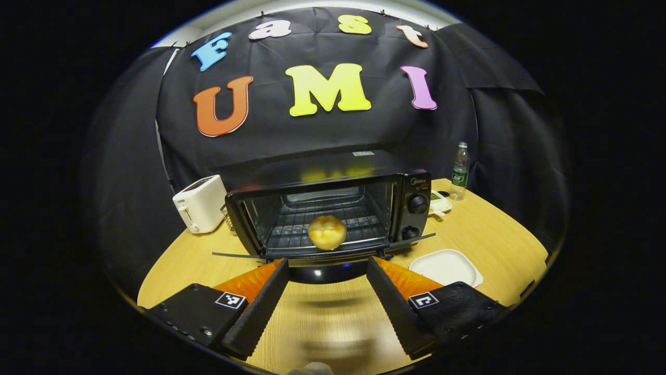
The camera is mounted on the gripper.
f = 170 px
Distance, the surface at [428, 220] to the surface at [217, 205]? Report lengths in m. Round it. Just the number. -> 0.64
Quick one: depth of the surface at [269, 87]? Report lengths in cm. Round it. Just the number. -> 50
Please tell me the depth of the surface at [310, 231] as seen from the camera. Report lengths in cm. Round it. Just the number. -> 27
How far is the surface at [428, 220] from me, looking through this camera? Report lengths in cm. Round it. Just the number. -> 37
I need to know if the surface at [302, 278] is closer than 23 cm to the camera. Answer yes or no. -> Yes.
